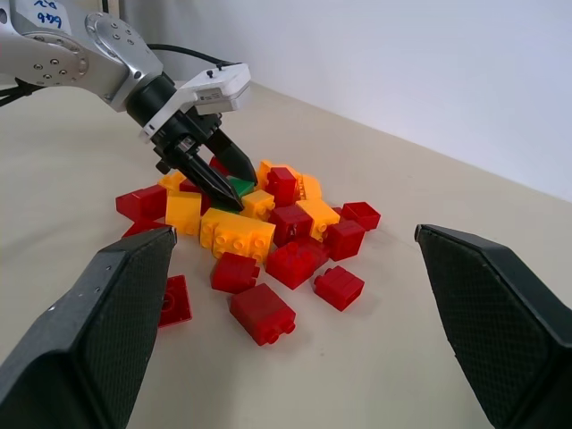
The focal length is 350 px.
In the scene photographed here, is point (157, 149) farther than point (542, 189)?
No

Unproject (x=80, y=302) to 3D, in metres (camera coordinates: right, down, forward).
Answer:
(-0.035, 0.016, 0.061)

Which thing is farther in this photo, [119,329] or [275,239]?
[275,239]

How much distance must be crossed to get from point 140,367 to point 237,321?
0.606ft

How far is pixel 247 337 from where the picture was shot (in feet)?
0.802

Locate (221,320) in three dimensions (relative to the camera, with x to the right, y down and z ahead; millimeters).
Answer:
(-42, 77, 253)

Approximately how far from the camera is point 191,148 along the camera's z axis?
0.315 m

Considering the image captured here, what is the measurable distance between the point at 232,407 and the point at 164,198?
0.683ft

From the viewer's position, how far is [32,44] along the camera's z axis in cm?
23.9

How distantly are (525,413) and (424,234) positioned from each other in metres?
0.047

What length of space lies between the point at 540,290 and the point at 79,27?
31.9cm

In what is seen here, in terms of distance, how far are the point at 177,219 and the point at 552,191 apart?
625 mm

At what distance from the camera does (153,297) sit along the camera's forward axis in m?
0.084

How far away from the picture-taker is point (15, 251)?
0.912 ft

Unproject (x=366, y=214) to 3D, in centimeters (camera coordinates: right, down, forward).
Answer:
(9.8, 0.1, 39.8)

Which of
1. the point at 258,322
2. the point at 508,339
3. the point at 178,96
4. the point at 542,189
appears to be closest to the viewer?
the point at 508,339

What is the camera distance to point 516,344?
6.3 cm

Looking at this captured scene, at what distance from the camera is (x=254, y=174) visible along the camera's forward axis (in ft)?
1.273

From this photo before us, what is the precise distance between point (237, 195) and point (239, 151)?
0.054m

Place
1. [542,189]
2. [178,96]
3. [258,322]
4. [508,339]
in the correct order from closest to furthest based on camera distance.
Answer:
[508,339]
[258,322]
[178,96]
[542,189]

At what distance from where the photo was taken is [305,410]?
205 mm

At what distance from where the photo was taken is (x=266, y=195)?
36.5 centimetres
